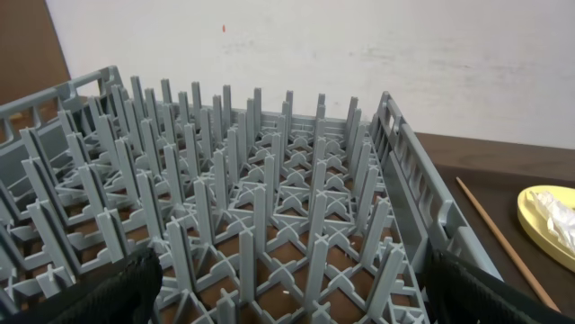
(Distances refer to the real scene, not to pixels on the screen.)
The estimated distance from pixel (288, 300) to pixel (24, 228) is 268 mm.
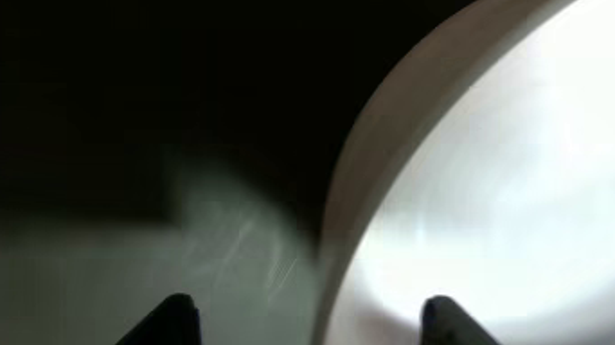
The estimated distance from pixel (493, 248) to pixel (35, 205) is 94 mm.
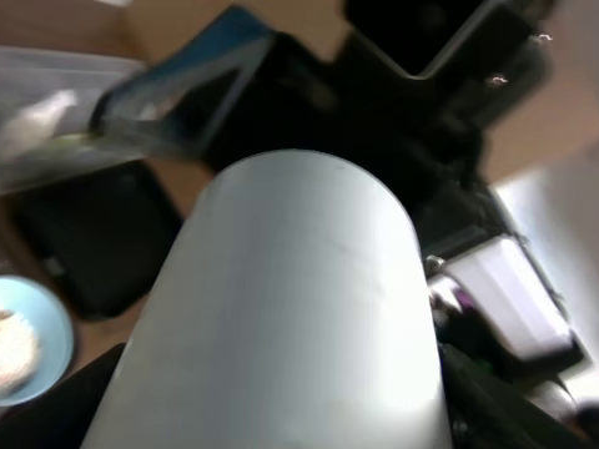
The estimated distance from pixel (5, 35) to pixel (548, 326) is 785 mm.
